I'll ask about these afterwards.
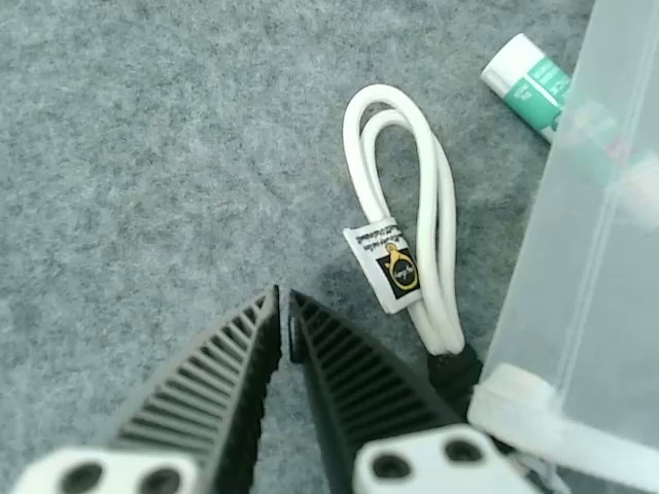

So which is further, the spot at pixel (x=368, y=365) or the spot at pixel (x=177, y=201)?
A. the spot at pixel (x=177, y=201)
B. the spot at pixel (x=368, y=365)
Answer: A
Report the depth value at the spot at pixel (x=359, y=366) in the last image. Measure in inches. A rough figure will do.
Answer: 4 inches
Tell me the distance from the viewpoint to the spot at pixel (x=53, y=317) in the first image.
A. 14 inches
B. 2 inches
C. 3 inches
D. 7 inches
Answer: D
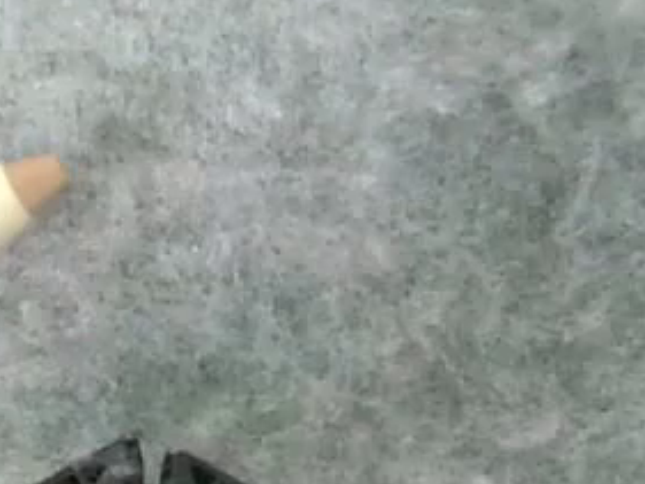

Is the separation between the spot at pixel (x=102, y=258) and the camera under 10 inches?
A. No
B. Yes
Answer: B
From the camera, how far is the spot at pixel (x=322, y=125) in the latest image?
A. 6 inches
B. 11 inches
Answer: A
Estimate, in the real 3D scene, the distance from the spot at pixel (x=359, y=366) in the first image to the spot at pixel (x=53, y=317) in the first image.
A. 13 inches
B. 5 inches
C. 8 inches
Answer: B
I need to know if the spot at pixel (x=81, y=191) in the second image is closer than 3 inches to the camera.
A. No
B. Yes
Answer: A
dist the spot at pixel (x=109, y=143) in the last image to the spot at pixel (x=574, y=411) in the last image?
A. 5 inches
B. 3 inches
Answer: B
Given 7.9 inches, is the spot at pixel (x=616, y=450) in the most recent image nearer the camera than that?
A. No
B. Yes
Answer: B
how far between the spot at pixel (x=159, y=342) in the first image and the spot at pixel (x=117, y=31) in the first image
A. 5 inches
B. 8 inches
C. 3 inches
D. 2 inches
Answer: A
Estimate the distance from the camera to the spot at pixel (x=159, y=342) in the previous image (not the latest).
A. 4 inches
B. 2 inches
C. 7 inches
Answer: C
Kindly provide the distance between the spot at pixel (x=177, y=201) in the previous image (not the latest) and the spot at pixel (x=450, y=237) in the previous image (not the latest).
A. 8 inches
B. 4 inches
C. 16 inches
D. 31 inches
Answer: B
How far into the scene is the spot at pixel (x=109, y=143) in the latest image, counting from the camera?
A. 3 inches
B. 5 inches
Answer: B
